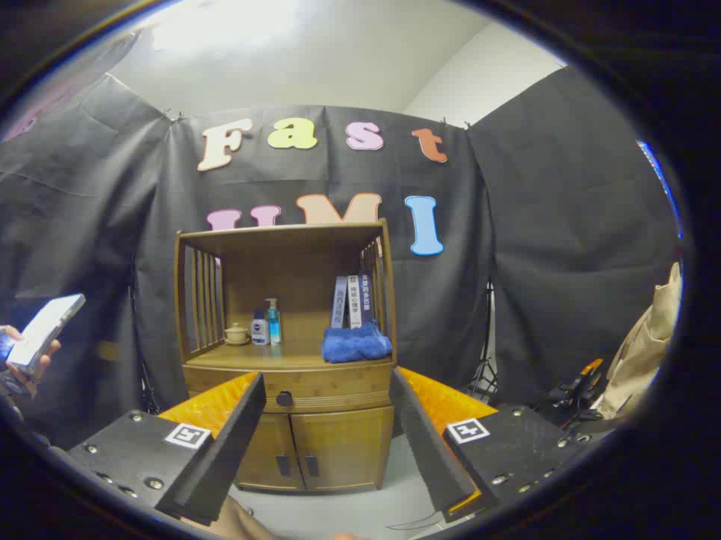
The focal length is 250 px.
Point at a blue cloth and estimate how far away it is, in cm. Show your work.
Position in the image: (351, 343)
Edges: (322, 348), (387, 338)
Span in pixels = √((387 - 322)² + (348 - 338)²) = 66 px
Physical span ≈ 16.6 cm
Distance from the camera = focal length · physical span / span in pixels = 250 · 16.6 / 66 = 62.9 cm
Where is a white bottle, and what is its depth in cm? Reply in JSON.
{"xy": [257, 327], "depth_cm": 82.3}
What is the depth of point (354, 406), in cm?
54.6
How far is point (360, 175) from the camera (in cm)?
100.1
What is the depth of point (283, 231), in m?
0.622
